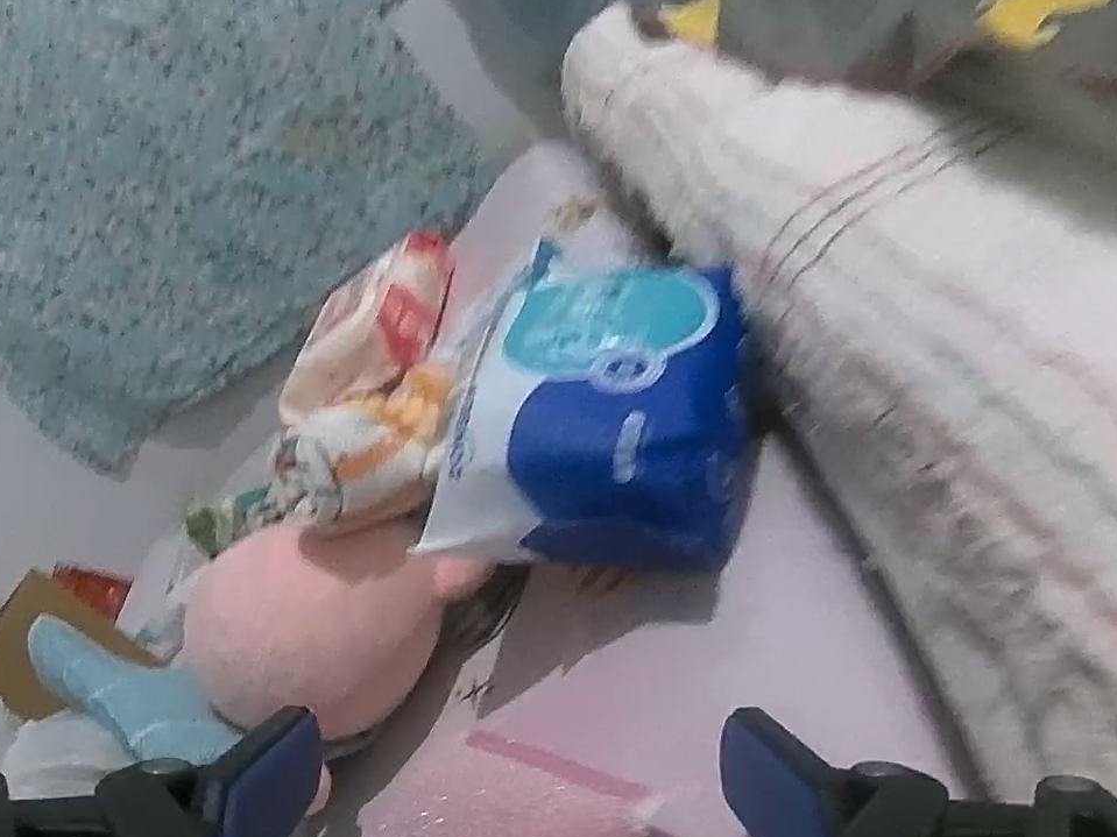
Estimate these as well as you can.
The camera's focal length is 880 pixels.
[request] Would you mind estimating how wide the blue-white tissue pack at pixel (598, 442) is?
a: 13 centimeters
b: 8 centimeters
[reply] b: 8 centimeters
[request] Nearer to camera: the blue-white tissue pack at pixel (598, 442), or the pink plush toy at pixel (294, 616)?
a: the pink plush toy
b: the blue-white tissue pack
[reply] b: the blue-white tissue pack
